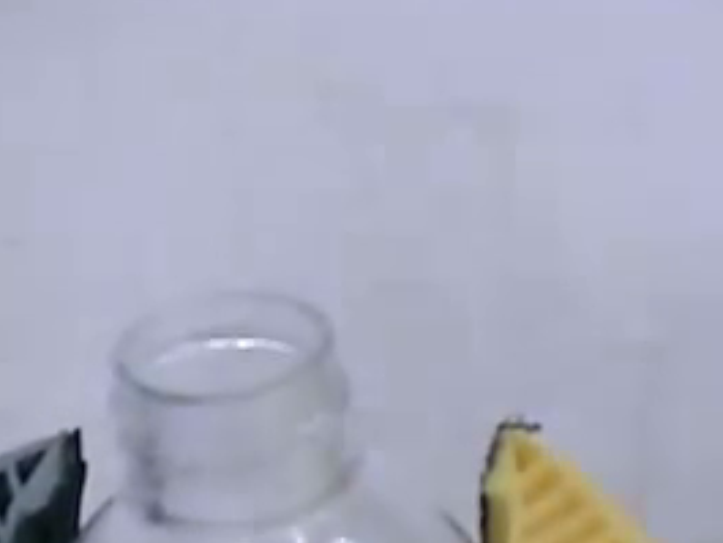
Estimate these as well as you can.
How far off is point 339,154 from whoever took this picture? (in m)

0.239 m

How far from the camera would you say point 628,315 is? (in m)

0.247 m

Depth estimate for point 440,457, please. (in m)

0.242 m

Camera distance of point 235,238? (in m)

0.237 m

